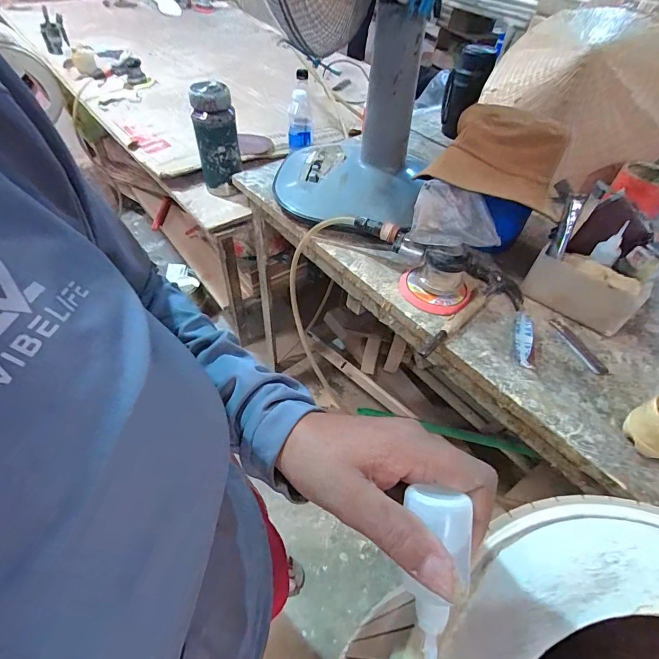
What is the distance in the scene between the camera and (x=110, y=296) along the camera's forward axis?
0.170 m

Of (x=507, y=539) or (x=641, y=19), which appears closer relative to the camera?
(x=507, y=539)

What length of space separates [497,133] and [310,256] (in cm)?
37.2

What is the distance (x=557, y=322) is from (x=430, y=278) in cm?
21.1

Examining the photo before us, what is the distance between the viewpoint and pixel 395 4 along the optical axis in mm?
564

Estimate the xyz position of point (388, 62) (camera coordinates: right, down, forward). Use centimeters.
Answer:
(11.1, -50.5, 71.9)

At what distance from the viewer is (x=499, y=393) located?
0.512 meters

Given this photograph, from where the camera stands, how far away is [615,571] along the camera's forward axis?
251 mm

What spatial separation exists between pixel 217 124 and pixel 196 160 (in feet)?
0.550

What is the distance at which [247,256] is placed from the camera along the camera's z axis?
1441mm

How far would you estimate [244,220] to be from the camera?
919 mm

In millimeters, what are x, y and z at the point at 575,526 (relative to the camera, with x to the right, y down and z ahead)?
(172, 138, 266)

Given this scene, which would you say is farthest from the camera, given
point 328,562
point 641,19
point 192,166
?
point 328,562

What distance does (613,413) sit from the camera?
19.53 inches

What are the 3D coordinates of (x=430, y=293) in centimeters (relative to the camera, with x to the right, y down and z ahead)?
(16.0, -5.7, 60.5)

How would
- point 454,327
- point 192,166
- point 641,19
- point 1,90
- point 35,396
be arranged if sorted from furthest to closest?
1. point 192,166
2. point 641,19
3. point 454,327
4. point 1,90
5. point 35,396

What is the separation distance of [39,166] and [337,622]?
120.0 cm

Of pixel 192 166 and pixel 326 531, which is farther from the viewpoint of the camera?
pixel 326 531

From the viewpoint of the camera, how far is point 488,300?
618 millimetres

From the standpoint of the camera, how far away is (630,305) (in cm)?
54.5

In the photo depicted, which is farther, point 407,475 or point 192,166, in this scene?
point 192,166

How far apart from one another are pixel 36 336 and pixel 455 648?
27.0 cm

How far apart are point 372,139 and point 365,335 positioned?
29.96 inches
